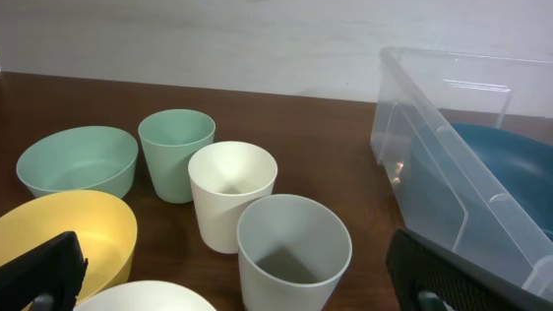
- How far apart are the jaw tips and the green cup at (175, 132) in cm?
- I'd put it at 28.9 centimeters.
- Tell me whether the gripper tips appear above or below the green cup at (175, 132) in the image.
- The gripper tips appear below the green cup at (175, 132) in the image.
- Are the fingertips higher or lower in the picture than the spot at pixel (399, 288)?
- In the picture, the fingertips appear higher than the spot at pixel (399, 288).
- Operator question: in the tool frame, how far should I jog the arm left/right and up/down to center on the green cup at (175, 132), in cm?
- It's 7.4 centimeters left and 8.9 centimeters down in the gripper's frame.
